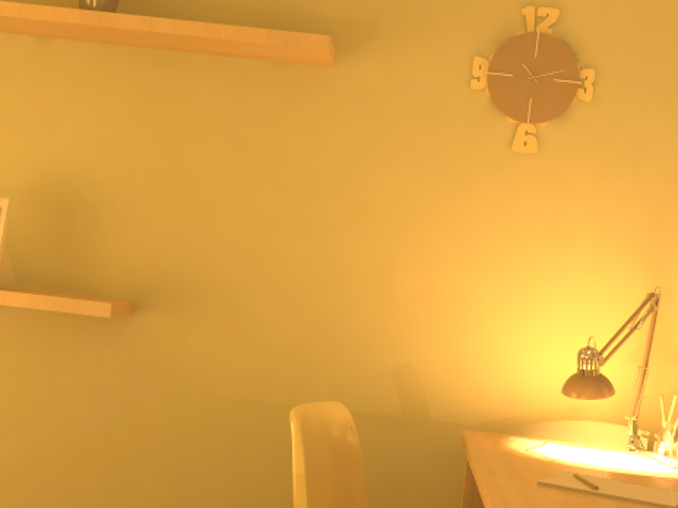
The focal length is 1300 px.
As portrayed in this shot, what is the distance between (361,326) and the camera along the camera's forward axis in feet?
12.7

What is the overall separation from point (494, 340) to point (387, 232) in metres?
0.45

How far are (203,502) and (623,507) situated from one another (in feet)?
5.27

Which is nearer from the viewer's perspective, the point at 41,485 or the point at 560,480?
the point at 560,480

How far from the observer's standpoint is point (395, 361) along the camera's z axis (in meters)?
3.85

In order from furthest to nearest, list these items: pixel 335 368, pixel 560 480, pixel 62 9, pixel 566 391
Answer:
1. pixel 335 368
2. pixel 62 9
3. pixel 566 391
4. pixel 560 480

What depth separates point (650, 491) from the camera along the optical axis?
284 centimetres

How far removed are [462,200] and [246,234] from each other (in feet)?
2.14

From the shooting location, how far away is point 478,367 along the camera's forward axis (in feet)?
12.6

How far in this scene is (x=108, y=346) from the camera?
12.8ft

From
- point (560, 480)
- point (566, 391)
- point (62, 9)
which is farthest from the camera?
point (62, 9)

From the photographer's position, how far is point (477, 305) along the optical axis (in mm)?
3842

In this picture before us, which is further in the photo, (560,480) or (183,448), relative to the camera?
(183,448)

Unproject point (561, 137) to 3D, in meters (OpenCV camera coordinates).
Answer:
(0.66, -0.34, 3.84)

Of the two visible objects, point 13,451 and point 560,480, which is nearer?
point 560,480

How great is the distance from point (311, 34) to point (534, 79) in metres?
0.70

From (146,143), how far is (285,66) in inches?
18.8

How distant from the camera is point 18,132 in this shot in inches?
154

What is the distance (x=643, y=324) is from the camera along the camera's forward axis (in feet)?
12.5

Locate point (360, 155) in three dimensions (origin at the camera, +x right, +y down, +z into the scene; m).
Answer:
(0.06, -0.29, 3.87)

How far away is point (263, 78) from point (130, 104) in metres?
0.41

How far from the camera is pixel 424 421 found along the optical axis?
384 centimetres

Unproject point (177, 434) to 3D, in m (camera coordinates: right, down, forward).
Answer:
(-0.49, 0.54, 3.88)
